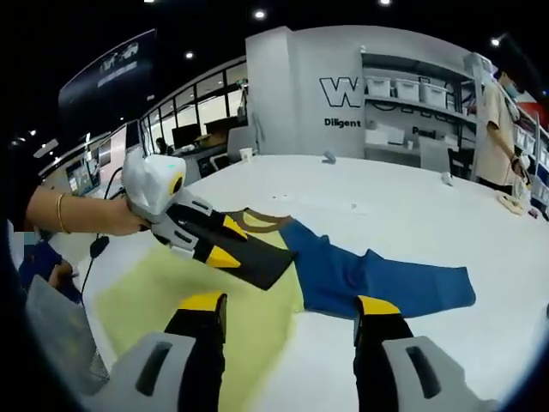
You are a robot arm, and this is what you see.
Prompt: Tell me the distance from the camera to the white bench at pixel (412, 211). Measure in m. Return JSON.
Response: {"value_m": 0.41}

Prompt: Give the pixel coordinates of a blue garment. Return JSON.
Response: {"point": [370, 278]}

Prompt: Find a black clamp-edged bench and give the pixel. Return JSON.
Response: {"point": null}

